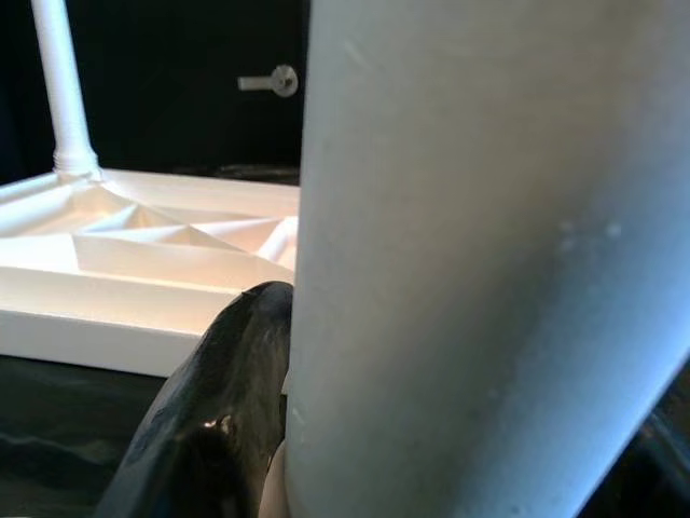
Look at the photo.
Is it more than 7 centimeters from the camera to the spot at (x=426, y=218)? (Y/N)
N
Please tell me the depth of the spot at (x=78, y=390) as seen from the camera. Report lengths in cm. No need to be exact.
25 centimeters
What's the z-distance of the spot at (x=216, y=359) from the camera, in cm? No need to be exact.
7 centimeters
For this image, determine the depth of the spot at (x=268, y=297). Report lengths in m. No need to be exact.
0.08 meters
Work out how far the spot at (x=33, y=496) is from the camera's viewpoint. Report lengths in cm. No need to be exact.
20 centimeters
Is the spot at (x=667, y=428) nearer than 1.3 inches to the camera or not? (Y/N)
N
